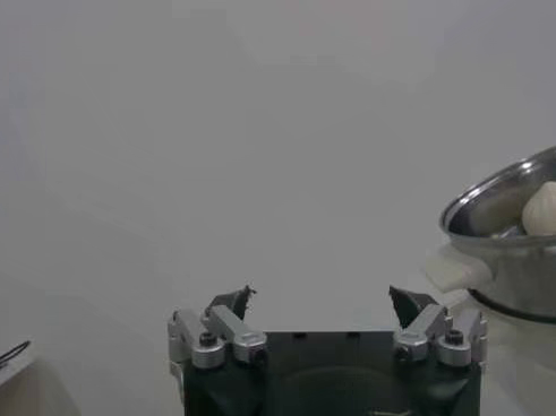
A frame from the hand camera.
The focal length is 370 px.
How far off is the spot at (407, 124) from whoever took this picture in m? Answer in JSON.

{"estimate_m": 0.624}

How far off is the spot at (212, 248) from whoever took this picture in m? Answer in JSON.

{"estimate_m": 0.650}

How far off is the spot at (248, 182) from whoever took this picture in m? Answer in JSON.

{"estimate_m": 0.638}

How far off is the spot at (189, 103) from whoever took this picture in m? Answer in JSON.

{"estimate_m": 0.629}

How far off is the spot at (318, 276) from whoever took this picture in m? Answer in JSON.

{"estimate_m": 0.650}

